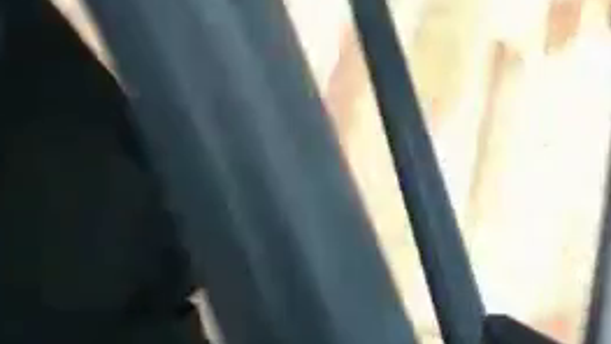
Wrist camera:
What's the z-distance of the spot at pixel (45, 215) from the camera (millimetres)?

282 millimetres

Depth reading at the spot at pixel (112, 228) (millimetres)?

301 millimetres

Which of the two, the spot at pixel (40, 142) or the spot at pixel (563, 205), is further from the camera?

the spot at pixel (563, 205)

